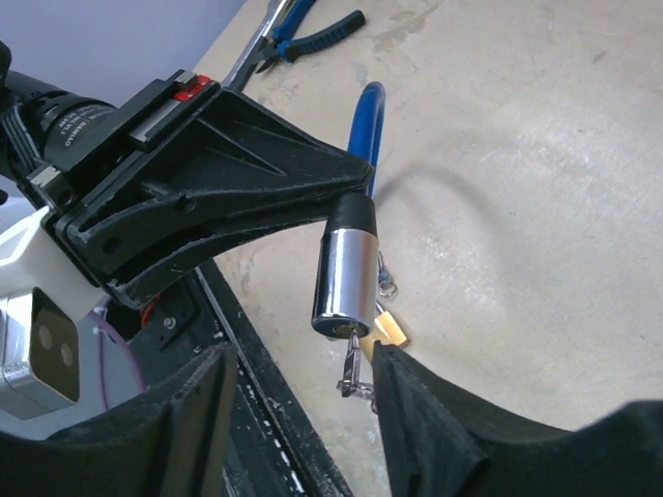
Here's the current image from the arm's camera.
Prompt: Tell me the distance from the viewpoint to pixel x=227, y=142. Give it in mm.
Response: 201 mm

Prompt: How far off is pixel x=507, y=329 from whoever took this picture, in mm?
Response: 326 mm

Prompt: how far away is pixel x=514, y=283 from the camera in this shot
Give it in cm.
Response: 33 cm

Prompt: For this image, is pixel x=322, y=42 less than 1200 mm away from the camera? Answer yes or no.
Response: yes

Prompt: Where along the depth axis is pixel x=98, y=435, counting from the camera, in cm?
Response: 6 cm

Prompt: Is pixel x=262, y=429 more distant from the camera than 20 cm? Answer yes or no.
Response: yes

